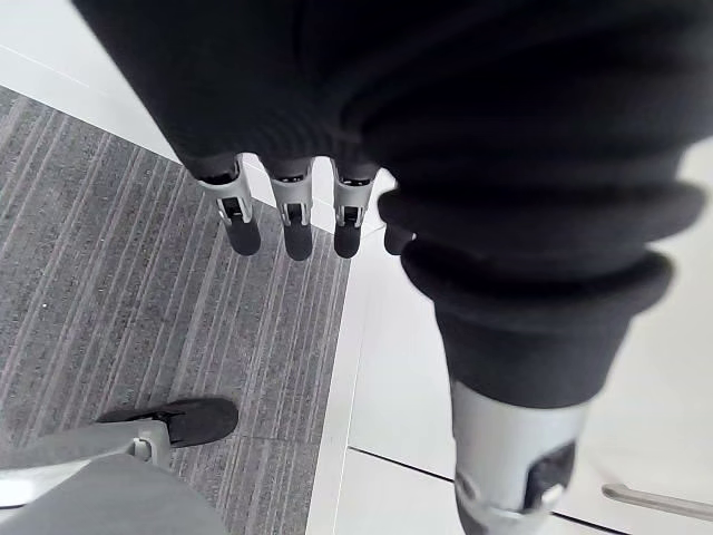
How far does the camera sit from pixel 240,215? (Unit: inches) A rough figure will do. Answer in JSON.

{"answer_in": 6}

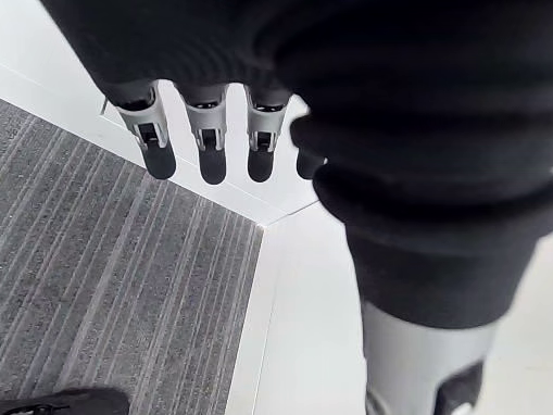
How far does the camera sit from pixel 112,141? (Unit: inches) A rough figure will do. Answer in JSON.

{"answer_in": 23}

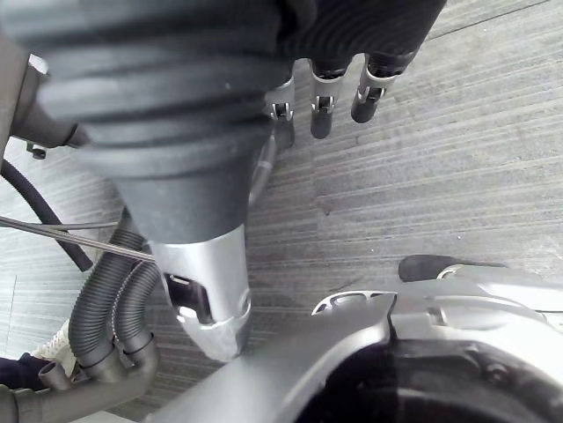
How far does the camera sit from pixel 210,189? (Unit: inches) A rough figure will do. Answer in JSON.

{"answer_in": 2}

